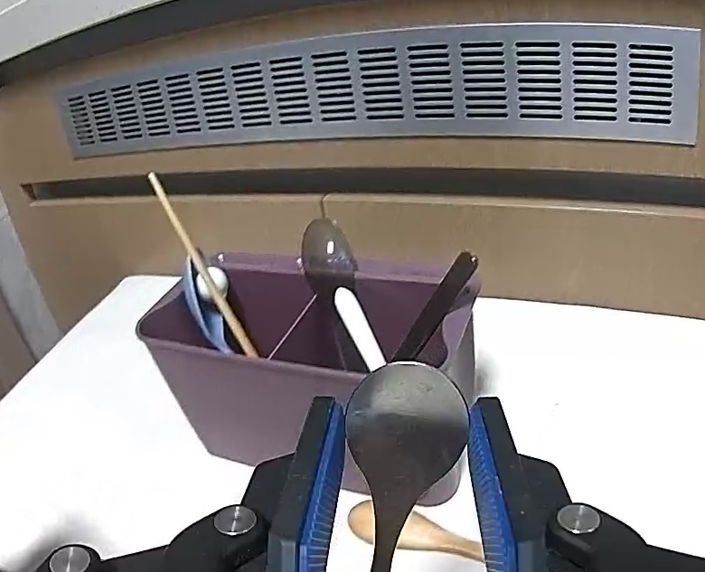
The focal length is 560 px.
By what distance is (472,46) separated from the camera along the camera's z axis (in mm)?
336

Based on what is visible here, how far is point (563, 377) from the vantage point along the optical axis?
1.159ft

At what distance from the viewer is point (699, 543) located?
227mm

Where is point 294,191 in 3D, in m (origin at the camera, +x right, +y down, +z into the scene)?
(-0.050, -0.081, 0.470)

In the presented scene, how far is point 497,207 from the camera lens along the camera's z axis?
0.395 metres

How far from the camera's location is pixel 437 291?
272 millimetres

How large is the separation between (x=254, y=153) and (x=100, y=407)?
9.67 inches

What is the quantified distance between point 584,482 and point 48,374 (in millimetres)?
458

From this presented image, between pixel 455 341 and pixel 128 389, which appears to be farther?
pixel 128 389

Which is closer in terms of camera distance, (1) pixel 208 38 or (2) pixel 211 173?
(1) pixel 208 38

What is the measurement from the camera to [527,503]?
83mm

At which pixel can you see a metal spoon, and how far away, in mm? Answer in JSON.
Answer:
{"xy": [401, 472], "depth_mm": 123}

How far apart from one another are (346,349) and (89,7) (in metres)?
0.371

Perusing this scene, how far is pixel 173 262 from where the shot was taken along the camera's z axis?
567 millimetres

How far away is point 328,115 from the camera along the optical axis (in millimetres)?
406

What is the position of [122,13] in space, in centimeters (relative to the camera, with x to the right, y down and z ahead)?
(-19.8, -22.4, 39.8)

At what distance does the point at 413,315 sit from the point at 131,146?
1.159 feet

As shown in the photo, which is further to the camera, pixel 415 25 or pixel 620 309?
pixel 620 309
